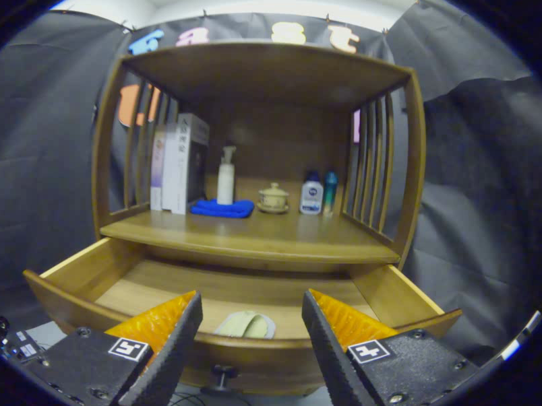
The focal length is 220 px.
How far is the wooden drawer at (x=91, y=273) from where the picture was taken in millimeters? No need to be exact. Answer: 241
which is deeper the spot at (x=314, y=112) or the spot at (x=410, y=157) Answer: spot at (x=314, y=112)
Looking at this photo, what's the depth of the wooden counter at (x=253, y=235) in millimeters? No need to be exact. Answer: 381
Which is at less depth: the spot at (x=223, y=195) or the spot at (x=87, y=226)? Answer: spot at (x=223, y=195)
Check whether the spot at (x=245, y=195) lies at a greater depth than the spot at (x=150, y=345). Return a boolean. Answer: True
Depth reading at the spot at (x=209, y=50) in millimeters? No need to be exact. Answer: 284
